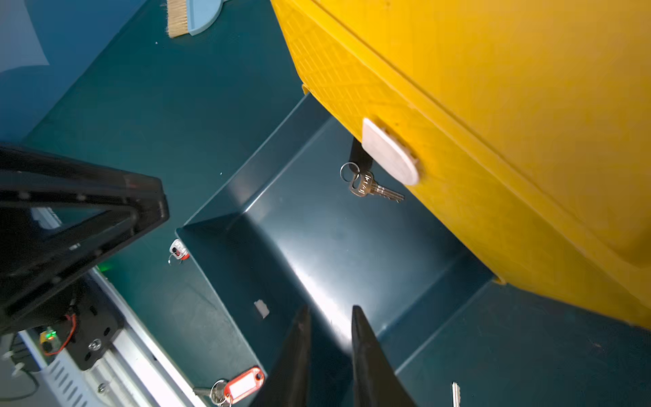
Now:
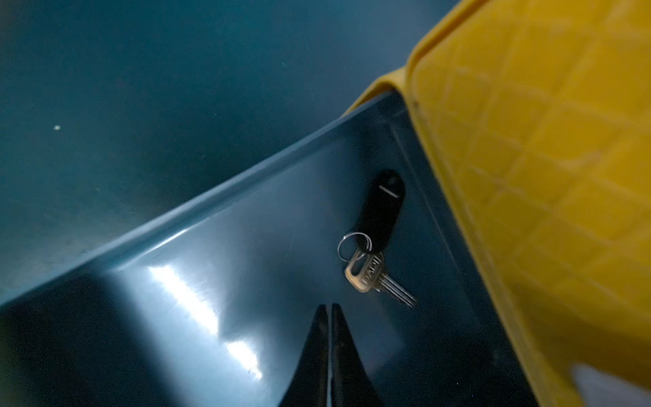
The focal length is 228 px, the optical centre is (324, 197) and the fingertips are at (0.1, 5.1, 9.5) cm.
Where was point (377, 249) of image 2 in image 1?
[364, 169]
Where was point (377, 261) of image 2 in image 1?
[367, 177]
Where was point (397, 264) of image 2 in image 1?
[381, 176]
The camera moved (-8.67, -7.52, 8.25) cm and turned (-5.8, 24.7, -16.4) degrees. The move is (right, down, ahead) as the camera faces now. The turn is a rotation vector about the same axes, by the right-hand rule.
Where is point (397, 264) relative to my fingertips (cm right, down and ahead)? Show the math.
Match in image 1: (381, 176)
Lens distortion: small
With the camera's turn undone = (381, 176) rotated by (5.8, -24.7, 16.4) degrees = (289, 156)
Parallax in x = 289 − 397 = -108 px
Pixels from centre = 289 − 324 = -35 px
Depth = (focal length × move right − pixels from centre × move ahead) ÷ parallax = (228 × (-8.67) − (-35) × 8.25) ÷ (-108) = (-1976.76 − (-288.75)) ÷ (-108) = -1688.01 ÷ (-108) = 15.6 cm
Right of the camera ≈ 5.0 cm
Down from the camera ≈ 4.3 cm
From the fingertips = (right, down, depth) − fingertips = (5.0, 4.3, 15.6) − (0.1, 5.1, 9.5) = (4.9, -0.8, 6.1) cm
Between the fingers? no
